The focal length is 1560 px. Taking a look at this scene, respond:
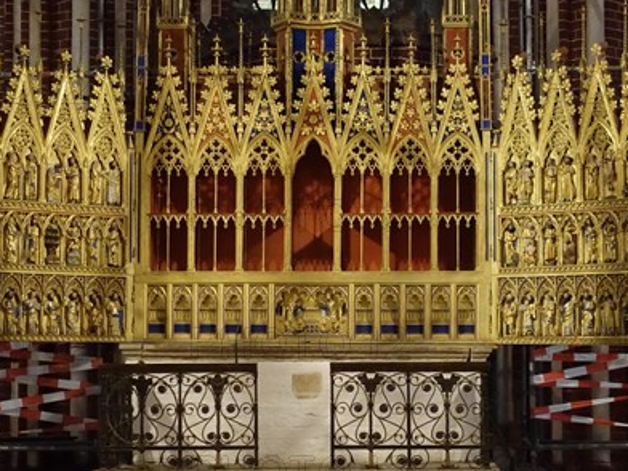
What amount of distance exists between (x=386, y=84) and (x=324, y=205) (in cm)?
124

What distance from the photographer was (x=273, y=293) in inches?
543

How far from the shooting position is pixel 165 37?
566 inches

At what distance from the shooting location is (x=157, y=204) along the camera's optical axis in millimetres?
14086

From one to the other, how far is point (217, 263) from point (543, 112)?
322cm

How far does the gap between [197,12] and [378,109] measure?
15.5ft

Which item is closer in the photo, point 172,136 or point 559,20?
point 172,136

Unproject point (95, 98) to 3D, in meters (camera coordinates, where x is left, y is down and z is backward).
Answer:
(1.93, -1.21, -13.87)

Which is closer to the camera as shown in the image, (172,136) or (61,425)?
(172,136)

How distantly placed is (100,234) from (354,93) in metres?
2.56

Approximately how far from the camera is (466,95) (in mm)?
13698

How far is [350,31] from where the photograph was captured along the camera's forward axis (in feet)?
46.8

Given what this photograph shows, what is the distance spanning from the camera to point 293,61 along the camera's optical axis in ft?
46.4

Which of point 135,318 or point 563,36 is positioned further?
point 563,36

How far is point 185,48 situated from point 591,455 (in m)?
6.22

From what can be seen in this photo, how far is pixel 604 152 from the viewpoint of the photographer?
13.2 m

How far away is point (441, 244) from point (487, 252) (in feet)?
2.19

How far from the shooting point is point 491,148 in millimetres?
13702

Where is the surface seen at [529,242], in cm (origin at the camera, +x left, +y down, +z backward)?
(-186, 6, -1346)

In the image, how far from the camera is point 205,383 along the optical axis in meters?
12.7

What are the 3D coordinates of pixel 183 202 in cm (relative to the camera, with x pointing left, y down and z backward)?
(118, -30, -1418)
